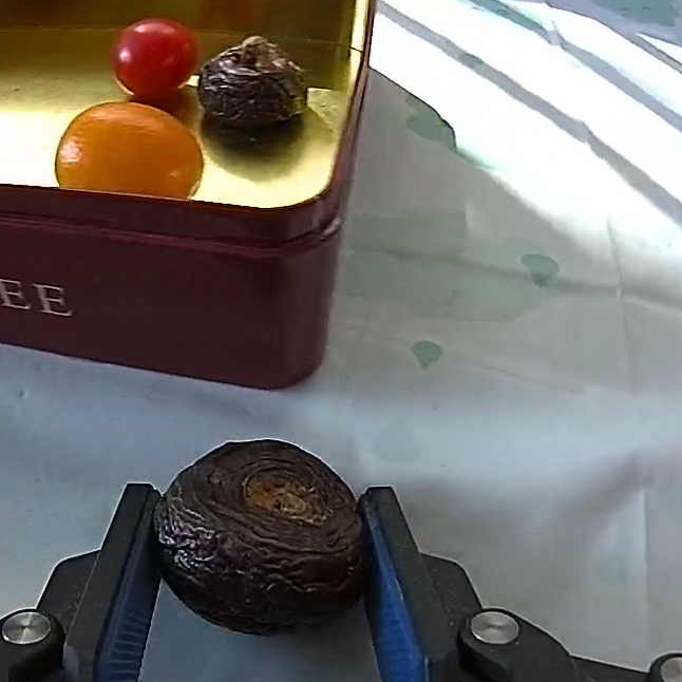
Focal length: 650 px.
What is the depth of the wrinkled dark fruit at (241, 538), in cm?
10.8
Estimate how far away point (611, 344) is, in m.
0.158
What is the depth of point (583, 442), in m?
0.139
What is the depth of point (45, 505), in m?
0.130
